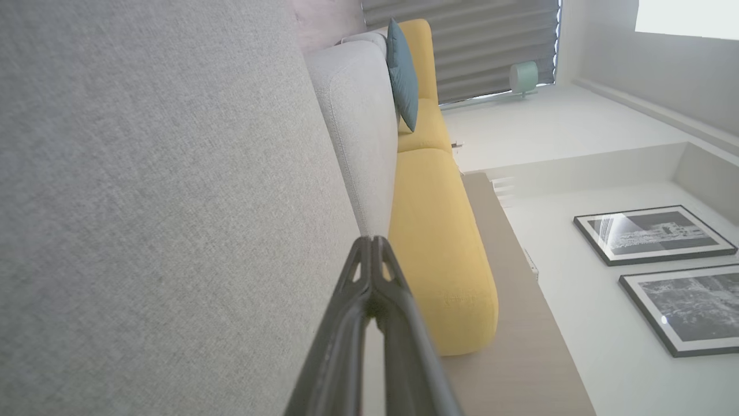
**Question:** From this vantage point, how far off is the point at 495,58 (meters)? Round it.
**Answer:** Looks like 3.25m.

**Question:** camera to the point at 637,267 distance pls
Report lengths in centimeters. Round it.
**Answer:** I'd say 136cm.

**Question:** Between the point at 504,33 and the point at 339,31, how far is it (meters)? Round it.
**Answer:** I'd say 2.18m.

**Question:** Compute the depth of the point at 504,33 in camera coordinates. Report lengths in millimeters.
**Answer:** The camera is 3096mm from the point at 504,33.

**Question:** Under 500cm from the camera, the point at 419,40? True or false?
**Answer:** true

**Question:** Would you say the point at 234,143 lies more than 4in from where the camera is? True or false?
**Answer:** true

